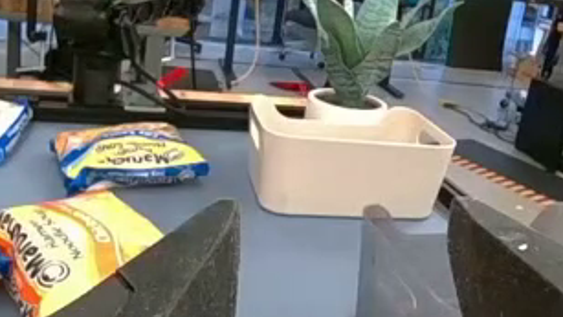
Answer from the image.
the blue-yellow packet at (136, 153) distance from viewpoint (centimetres) ... 56
the blue-yellow packet at (136, 153) tip-to-tip length (centimetres) ... 13
